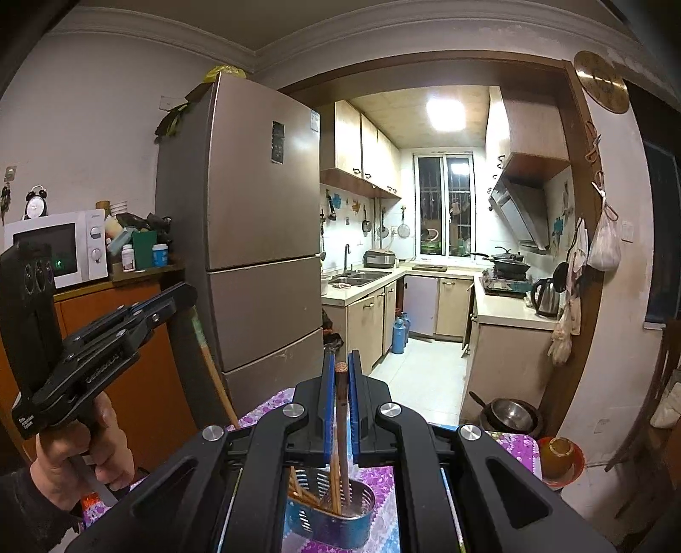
Would you say the tall fridge @ (x=255, y=213) is behind the spot at pixel (x=251, y=80), depth-wise, from the camera's view? (Y/N)
N.
Would you say the spot at pixel (x=336, y=235) is behind the purple floral tablecloth @ (x=515, y=447), depth-wise, from the camera's view? (Y/N)
Y.
Would you say the spot at pixel (x=171, y=354) is behind the spot at pixel (x=308, y=223), depth-wise, from the camera's view? (Y/N)
N.
Would you say the spot at pixel (x=368, y=506) is behind the spot at pixel (x=439, y=291), depth-wise, from the camera's view? (Y/N)
N.
Depth to the spot at pixel (x=413, y=240), please.
About 318.5 cm.
